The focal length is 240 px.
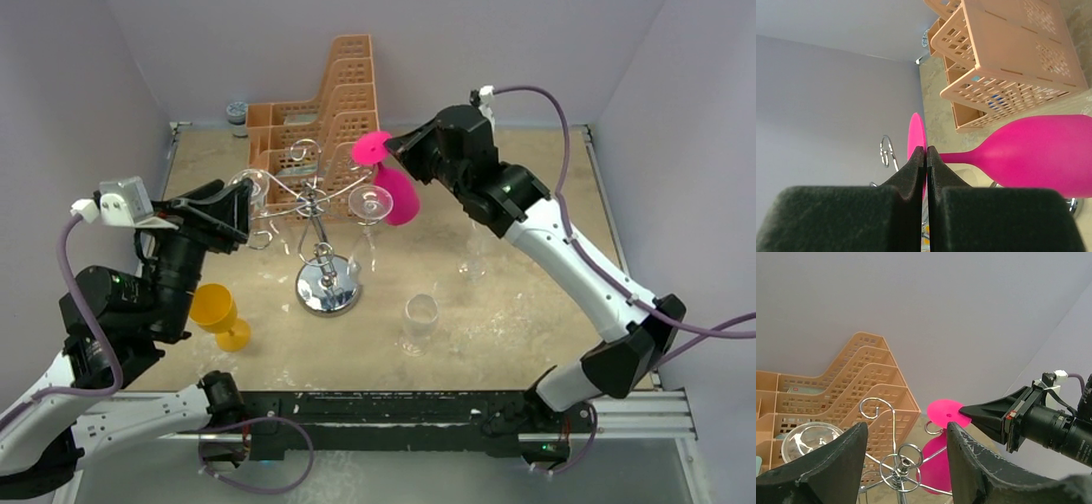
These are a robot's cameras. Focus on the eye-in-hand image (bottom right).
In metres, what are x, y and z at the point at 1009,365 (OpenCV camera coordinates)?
(0.347, -0.050, 0.992)

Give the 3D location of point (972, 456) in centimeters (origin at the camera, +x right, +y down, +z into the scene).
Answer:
(1.8, 2.9, 8.9)

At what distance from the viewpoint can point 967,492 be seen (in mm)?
85

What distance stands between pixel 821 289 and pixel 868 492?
528 mm

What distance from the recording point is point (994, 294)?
2.556 feet

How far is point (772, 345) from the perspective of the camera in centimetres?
65.6

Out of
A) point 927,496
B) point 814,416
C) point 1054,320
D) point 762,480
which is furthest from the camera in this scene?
point 1054,320

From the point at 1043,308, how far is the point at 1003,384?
34.0cm

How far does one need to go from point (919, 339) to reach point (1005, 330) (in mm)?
322

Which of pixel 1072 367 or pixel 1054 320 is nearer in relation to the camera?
pixel 1072 367

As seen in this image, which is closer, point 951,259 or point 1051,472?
point 951,259

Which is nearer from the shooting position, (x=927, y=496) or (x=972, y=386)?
(x=927, y=496)

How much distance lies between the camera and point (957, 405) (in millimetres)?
420

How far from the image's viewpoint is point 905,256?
63.4 cm

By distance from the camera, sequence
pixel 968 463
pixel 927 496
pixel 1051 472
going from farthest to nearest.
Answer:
pixel 1051 472
pixel 927 496
pixel 968 463

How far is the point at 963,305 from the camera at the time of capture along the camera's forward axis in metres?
0.768

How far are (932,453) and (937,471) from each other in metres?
0.033

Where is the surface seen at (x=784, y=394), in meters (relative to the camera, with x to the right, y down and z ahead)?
(-0.371, 0.045, 0.636)

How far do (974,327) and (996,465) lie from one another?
788 mm

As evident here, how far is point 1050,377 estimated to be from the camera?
1.370 ft

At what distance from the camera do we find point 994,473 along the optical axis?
7.1cm

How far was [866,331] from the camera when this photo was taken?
2.359 feet

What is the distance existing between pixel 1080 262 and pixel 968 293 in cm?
40.0
